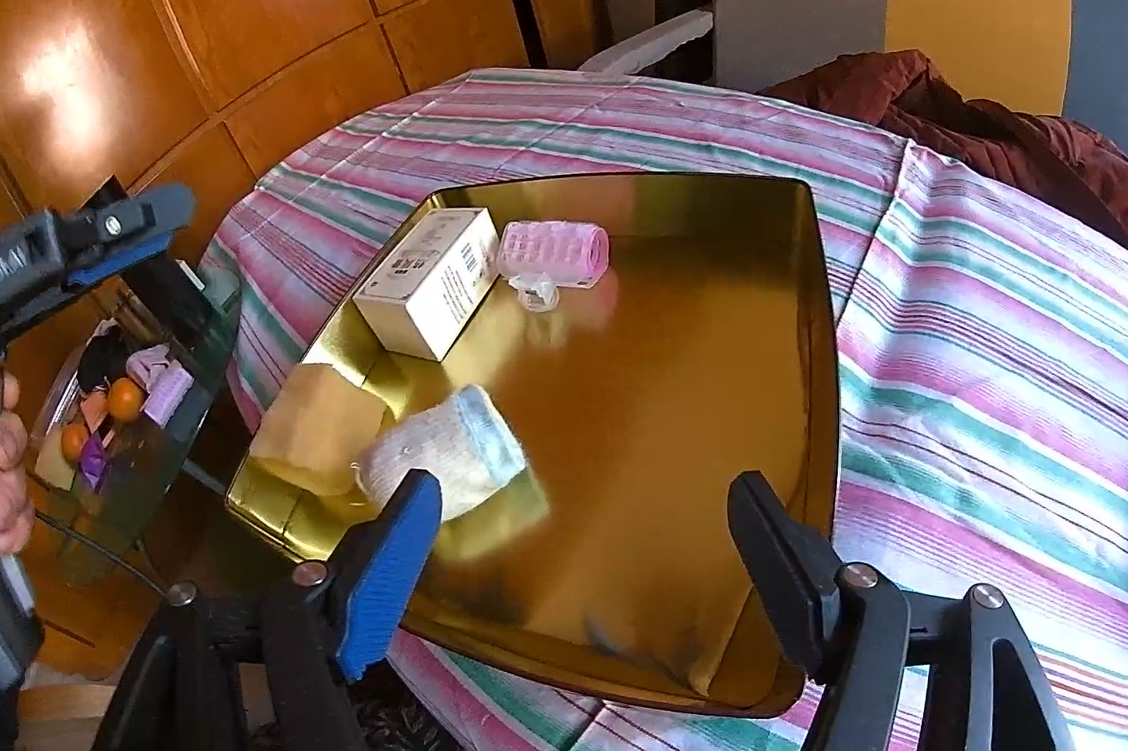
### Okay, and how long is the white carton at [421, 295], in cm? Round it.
About 11 cm.

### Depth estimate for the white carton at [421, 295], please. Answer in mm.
About 268 mm.

